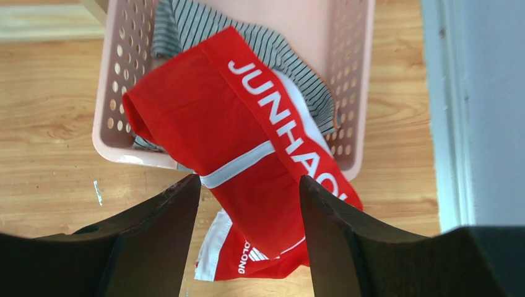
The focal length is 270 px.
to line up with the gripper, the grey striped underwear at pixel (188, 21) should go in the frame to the right.
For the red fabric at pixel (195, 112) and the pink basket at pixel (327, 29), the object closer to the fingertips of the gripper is the red fabric.
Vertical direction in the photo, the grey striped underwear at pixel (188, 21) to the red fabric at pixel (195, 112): down.
